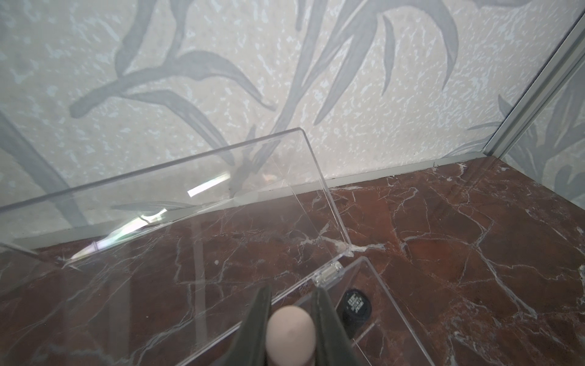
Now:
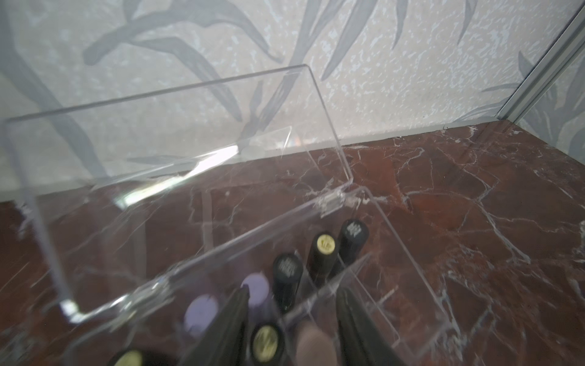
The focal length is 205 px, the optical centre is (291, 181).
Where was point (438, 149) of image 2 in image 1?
[431, 188]
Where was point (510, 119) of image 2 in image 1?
[496, 155]
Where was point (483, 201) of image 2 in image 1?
[480, 245]
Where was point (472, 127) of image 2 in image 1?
[461, 164]
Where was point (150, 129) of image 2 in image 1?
[137, 176]
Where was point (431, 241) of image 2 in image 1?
[434, 295]
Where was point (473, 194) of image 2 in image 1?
[470, 238]
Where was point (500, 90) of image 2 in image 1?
[484, 128]
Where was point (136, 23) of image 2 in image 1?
[127, 79]
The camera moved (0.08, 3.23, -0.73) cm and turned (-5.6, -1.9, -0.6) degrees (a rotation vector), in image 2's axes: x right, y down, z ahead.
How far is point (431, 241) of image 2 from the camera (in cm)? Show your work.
Same point in image 1: (434, 295)
Lens distortion: small, but non-square pixels can throw off triangulation
Depth by eye: about 24.1 cm
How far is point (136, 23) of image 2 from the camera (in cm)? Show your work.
Same point in image 1: (127, 79)
Lens distortion: small, but non-square pixels can throw off triangulation
Depth by eye: about 20.9 cm
